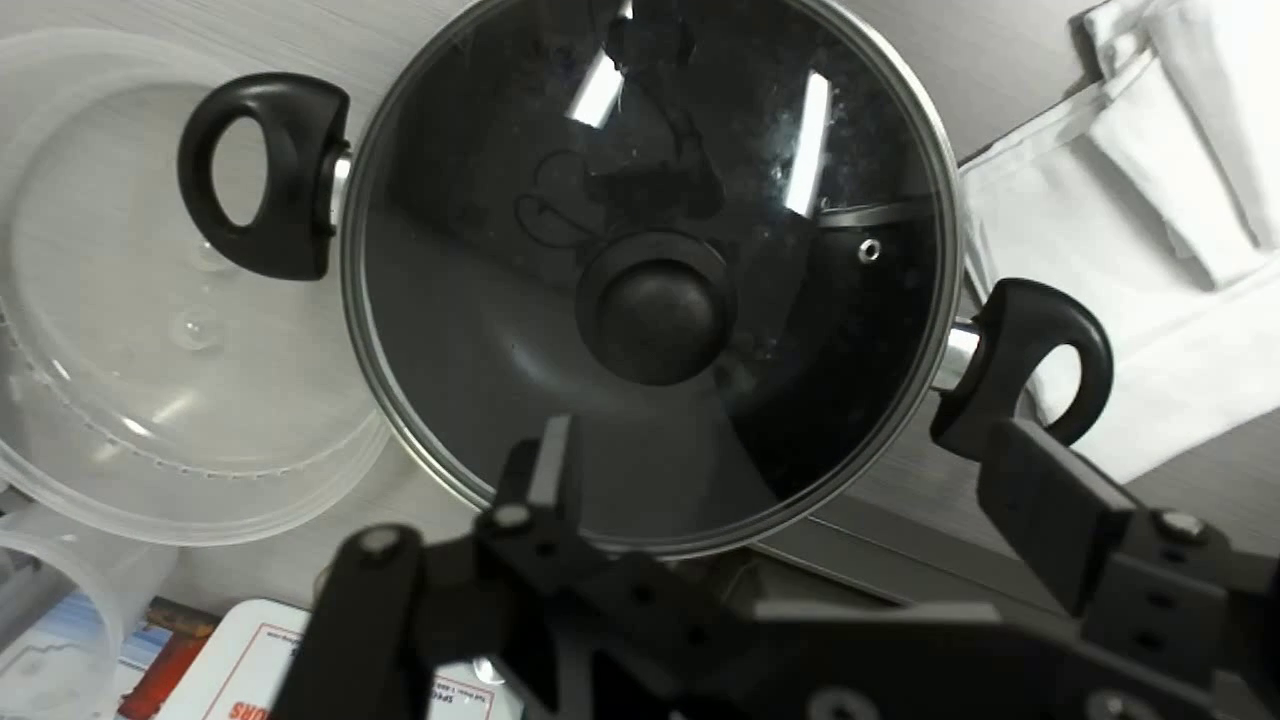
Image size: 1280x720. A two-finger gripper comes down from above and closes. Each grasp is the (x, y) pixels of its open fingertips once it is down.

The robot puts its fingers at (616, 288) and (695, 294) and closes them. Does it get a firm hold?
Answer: No

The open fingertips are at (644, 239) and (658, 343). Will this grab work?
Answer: No

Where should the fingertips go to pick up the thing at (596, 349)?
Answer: [[552, 280], [759, 303]]

